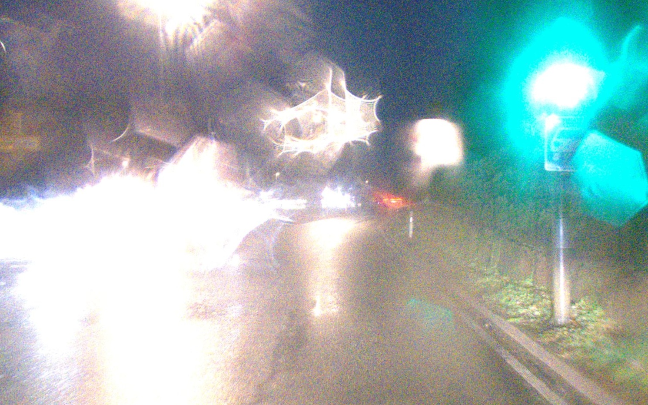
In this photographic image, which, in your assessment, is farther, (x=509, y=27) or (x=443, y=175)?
(x=443, y=175)

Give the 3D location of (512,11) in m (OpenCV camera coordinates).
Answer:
(2.14, -2.06, 7.85)

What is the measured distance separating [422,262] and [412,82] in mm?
6669

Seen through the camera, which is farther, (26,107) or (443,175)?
(443,175)

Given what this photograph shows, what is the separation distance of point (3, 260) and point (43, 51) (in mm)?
4886

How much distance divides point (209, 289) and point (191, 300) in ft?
4.22

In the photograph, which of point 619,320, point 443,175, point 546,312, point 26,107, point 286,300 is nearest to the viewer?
point 619,320

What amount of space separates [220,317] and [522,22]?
204 inches

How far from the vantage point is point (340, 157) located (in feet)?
226

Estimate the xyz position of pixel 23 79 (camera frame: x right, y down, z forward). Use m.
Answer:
(-7.21, -2.83, 17.22)

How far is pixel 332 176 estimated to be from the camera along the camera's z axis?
69.0 metres

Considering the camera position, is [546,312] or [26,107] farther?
[26,107]

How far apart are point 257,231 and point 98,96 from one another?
16.1m

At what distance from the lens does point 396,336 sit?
8187 millimetres

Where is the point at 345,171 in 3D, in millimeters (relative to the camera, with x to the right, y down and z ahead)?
(2145, -2899, 69001)

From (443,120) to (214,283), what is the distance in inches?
459

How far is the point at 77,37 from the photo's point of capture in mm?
17533

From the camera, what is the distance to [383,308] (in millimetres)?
10232

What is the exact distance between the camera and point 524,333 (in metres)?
8.07

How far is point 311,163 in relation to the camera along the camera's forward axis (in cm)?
6902

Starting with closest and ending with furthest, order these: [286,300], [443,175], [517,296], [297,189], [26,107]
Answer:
[517,296], [286,300], [26,107], [443,175], [297,189]

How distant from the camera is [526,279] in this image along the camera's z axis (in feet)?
36.8

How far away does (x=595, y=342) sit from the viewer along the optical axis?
6.91 meters
